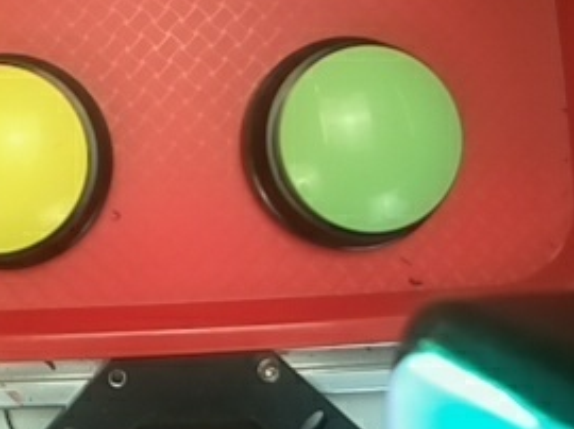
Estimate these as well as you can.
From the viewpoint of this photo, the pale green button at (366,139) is 27.7 cm away.
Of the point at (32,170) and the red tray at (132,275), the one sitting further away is the red tray at (132,275).
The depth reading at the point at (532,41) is 33.2 cm.
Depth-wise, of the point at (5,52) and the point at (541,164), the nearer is the point at (5,52).
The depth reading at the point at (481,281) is 32.5 cm.
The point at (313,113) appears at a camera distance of 27.3 cm.
